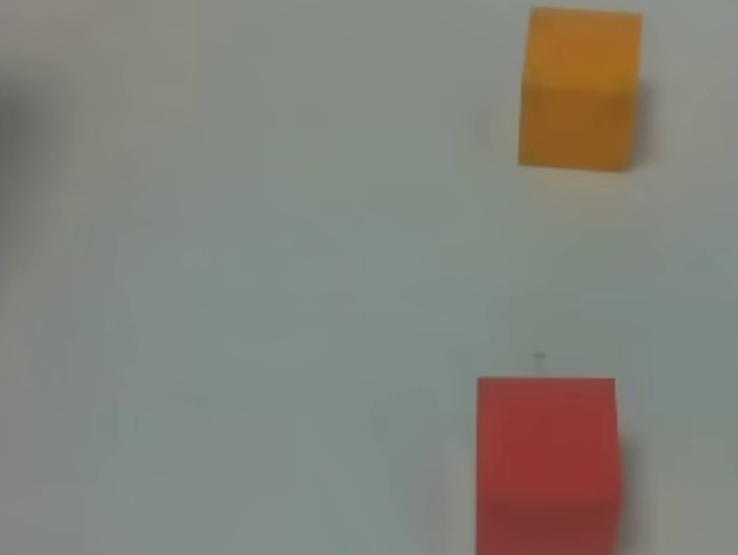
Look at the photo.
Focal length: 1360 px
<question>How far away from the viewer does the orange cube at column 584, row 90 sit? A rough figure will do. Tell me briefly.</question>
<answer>Maybe 0.48 meters.</answer>
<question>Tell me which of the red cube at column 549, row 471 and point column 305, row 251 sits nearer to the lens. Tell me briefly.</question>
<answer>The red cube at column 549, row 471 is nearer the lens.</answer>
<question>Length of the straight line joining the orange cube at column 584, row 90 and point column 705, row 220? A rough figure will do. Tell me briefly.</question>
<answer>Roughly 0.06 meters in a straight line.</answer>
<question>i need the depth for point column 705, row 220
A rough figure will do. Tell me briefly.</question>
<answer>0.49 meters.</answer>
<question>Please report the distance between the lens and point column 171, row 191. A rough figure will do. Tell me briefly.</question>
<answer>About 0.50 meters.</answer>
